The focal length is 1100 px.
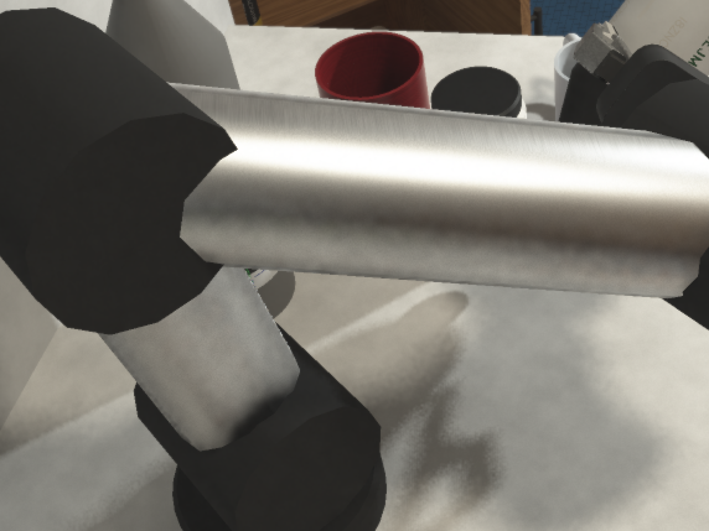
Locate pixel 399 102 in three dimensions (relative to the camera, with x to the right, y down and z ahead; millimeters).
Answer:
(36, -129, 868)

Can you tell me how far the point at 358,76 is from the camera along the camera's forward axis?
0.945 metres

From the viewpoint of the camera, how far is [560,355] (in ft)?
2.627

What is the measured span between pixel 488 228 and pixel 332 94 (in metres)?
0.394

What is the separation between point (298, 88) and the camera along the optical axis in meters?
1.062

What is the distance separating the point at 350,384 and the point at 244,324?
249mm

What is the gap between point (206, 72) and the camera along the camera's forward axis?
0.701 m

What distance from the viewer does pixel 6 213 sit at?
0.445 meters

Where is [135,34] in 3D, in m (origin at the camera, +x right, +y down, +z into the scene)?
(-0.135, -0.143, 0.682)

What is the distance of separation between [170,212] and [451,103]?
389mm

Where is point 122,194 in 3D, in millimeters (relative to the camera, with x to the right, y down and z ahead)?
(-95, -29, 450)

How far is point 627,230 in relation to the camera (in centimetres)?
51.4

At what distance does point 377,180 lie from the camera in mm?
488

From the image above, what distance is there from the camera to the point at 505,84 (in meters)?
0.821

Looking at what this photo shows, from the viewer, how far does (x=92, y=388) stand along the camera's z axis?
0.848 m
